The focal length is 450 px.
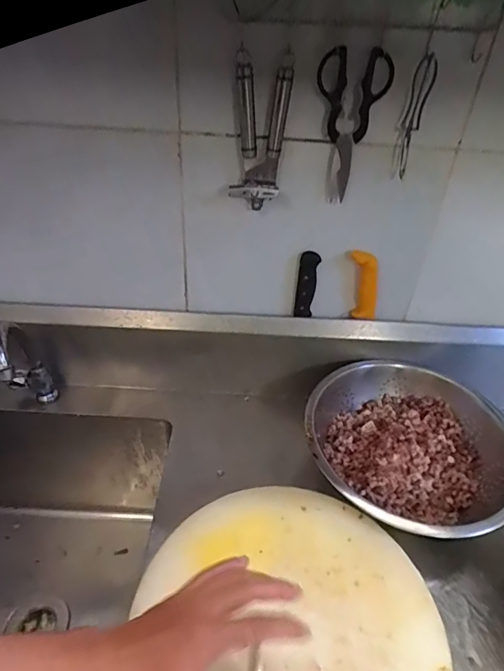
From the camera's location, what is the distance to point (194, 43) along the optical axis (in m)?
0.515

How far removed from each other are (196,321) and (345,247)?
29.5cm

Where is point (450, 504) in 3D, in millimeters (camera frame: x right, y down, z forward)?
(313, 267, 711)

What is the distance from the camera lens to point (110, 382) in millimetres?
930

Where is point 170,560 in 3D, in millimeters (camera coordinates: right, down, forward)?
(-104, 289, 579)

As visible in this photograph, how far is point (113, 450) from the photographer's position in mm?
980

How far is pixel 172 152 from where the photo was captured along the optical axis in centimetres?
64.7

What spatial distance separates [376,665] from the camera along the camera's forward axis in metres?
0.501

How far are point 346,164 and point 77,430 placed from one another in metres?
0.724

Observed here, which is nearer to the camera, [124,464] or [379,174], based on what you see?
[379,174]

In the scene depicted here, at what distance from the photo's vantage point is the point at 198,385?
933mm

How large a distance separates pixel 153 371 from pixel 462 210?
2.066 ft

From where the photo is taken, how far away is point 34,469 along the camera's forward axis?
3.342ft

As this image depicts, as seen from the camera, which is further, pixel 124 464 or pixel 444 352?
pixel 124 464

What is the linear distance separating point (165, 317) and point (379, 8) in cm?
55.3

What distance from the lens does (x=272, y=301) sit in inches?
33.54

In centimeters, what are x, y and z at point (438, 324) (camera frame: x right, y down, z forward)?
(34.8, -2.0, 84.3)

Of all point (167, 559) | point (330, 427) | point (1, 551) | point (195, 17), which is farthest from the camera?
point (1, 551)

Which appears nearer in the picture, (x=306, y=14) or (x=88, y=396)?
(x=306, y=14)

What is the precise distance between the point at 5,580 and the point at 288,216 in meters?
0.997

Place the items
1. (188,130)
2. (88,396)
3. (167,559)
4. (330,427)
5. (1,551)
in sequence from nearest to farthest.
(167,559) → (188,130) → (330,427) → (88,396) → (1,551)

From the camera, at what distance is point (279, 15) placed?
0.516 m

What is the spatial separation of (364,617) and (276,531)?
0.477 ft
